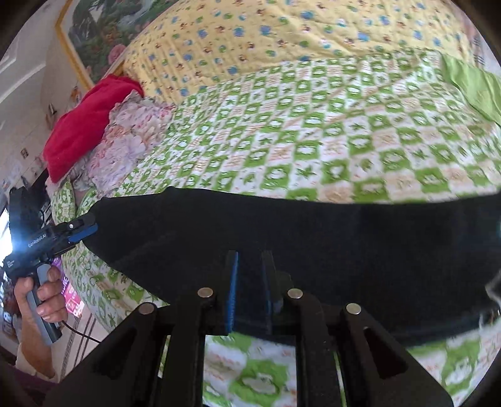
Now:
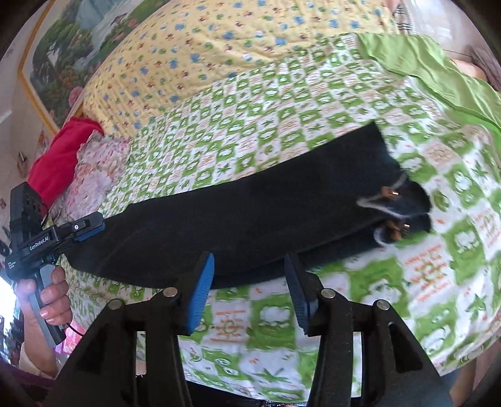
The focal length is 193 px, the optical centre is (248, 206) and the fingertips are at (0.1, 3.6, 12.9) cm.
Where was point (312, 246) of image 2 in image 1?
[442, 327]
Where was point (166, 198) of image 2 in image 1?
[222, 195]
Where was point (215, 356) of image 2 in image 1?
out of view
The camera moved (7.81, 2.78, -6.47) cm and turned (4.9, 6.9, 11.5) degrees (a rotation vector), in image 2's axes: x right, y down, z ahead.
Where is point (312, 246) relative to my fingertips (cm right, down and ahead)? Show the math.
In image 1: (442, 327)
Lens distortion: too large to triangulate
Depth by eye ≈ 13.8 cm
Right of the camera ≈ 4.9 cm
Down from the camera ≈ 3.1 cm
From the fingertips = (right, down, depth) − fingertips = (4.9, 3.1, 13.8) − (0.1, 3.6, 12.9) = (4.8, -0.5, 0.9) cm
Would the fingertips close on that exact spot? maybe
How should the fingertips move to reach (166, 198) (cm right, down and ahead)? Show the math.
In image 1: (222, 195)
Lens distortion: too large to triangulate
Depth by eye ≈ 31.8 cm
Right of the camera ≈ -14.4 cm
Down from the camera ≈ -1.4 cm
From the fingertips = (right, down, depth) − fingertips = (-14.4, -1.4, 31.8) − (0.1, 3.6, 12.9) = (-14.5, -5.0, 18.9) cm
Would the fingertips close on that exact spot? no
